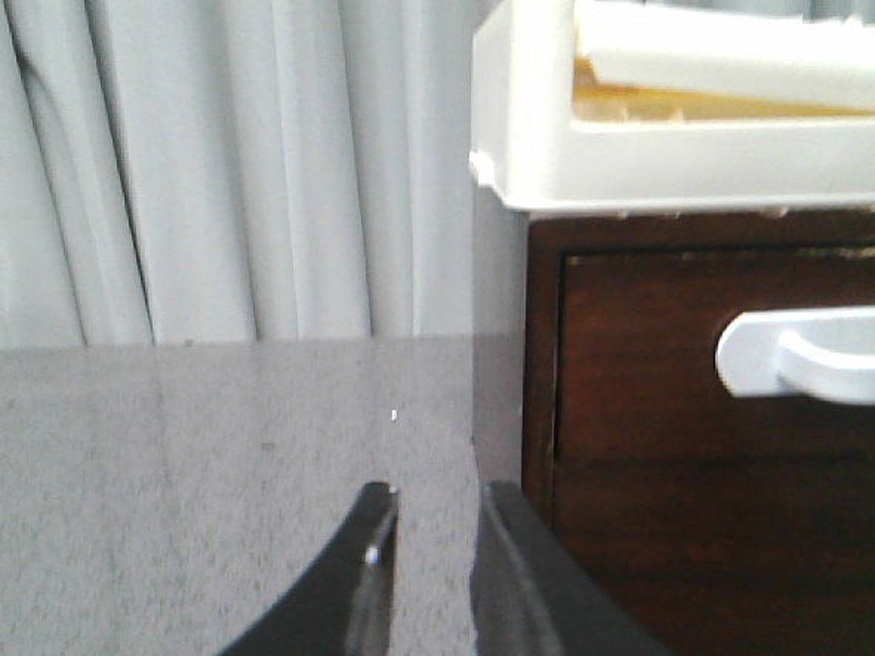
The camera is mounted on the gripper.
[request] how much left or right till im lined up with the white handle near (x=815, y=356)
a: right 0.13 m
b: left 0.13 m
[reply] a
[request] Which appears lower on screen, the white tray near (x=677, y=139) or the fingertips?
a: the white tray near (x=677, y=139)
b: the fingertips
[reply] b
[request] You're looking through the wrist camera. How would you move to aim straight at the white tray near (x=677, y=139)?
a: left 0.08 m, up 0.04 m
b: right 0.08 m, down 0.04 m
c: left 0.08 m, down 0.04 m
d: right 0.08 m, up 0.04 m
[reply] d
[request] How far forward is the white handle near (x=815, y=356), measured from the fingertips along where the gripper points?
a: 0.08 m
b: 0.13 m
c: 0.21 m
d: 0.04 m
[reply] b
